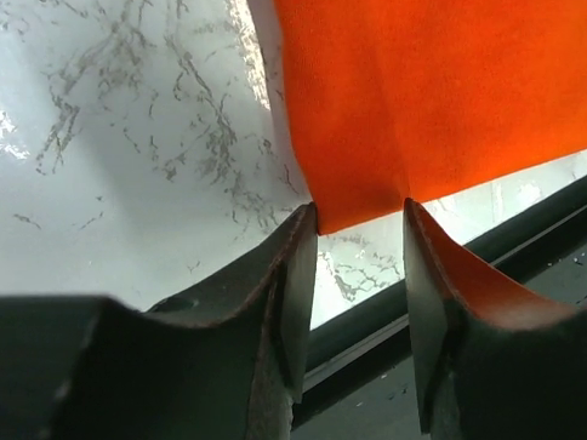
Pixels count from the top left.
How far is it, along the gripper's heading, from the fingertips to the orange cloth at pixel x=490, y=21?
Roughly 2.0 in ahead of the tips.
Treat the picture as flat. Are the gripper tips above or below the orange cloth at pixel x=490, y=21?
The gripper tips appear below the orange cloth at pixel x=490, y=21 in the picture.
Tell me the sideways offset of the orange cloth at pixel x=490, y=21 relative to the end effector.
It's 1.7 in right.
